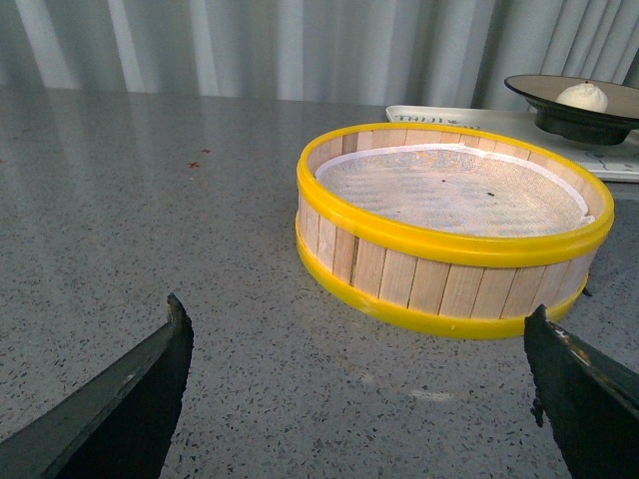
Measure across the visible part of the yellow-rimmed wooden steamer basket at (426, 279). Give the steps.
Real size: about 18.0 cm
Edges: (298, 201), (591, 259)
Size in pixels = sqrt((591 - 298)^2 + (259 - 201)^2) = 299 px
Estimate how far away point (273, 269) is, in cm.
28.3
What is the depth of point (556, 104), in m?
0.453
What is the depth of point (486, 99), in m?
0.737
